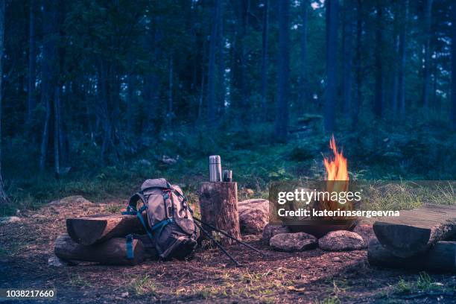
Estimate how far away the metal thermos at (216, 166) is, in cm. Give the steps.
Edges: (215, 155), (215, 182)
Physical size across the line of sight ≈ 37.9 cm
Apparent size = 182 - 155 = 27 px
Focal length ≈ 430 px
Distance = focal length × physical size / apparent size = 430 × 37.9 / 27 = 603.6 cm
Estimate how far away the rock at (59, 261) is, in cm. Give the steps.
Edges: (47, 259), (68, 264)
Physical size across the line of sight ≈ 25.6 cm
Apparent size = √((68 - 47)² + (264 - 259)²) = 22 px
Distance = focal length × physical size / apparent size = 430 × 25.6 / 22 = 500.4 cm
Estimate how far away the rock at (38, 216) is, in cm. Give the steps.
Edges: (31, 216), (46, 216)
Physical size across the line of sight ≈ 27.8 cm
Apparent size = 46 - 31 = 15 px
Distance = focal length × physical size / apparent size = 430 × 27.8 / 15 = 796.9 cm
